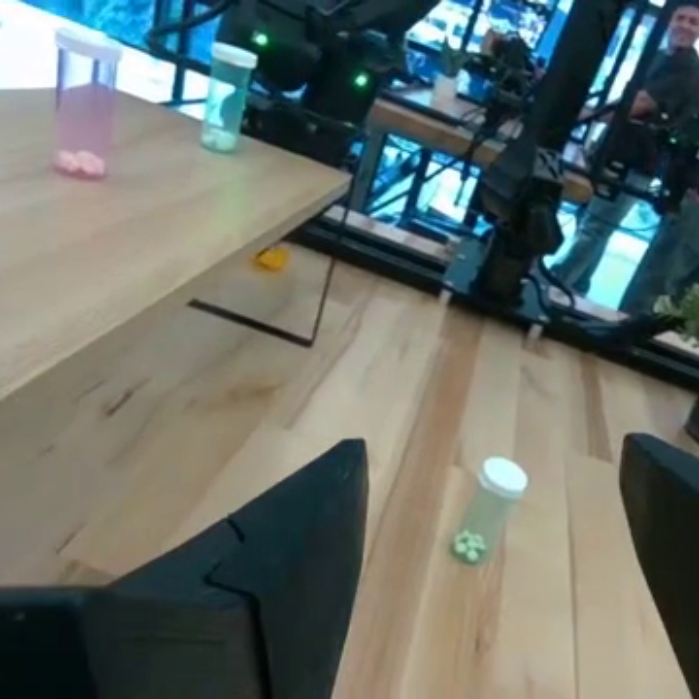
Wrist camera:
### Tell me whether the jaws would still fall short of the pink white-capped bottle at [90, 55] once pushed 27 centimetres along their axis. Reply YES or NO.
NO

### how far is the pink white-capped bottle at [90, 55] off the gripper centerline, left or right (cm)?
15.8 centimetres left

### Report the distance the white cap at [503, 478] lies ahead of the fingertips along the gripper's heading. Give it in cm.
21.0 centimetres

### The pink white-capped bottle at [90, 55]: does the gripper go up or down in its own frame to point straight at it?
Up

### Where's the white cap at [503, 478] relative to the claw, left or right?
Right

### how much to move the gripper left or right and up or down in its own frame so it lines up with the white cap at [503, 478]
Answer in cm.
2.7 centimetres right, then 12.9 centimetres down

